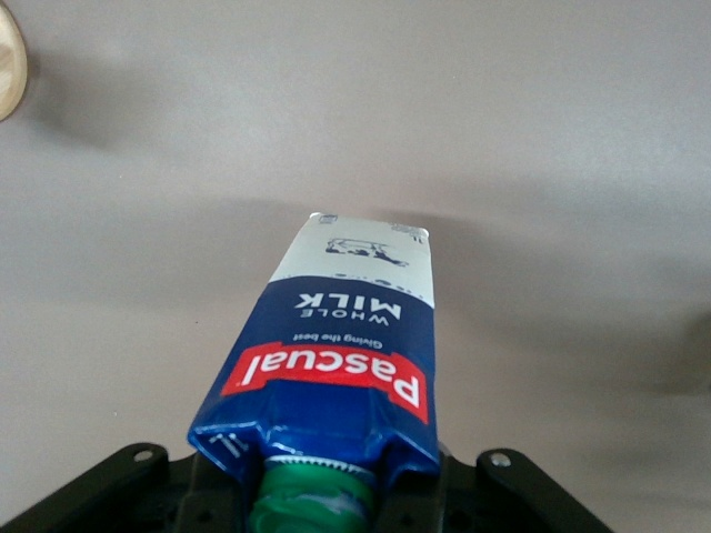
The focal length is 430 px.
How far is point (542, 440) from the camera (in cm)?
47.0
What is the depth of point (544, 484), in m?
0.103
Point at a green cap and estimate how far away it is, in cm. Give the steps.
Location: (302, 499)
Opposite edges: (258, 498), (373, 498)
Apparent size = 373 - 258 = 115 px
Physical size: about 2.6 cm
Depth = focal length * physical size / apparent size = 430 * 2.6 / 115 = 9.7 cm
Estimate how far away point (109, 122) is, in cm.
40.3
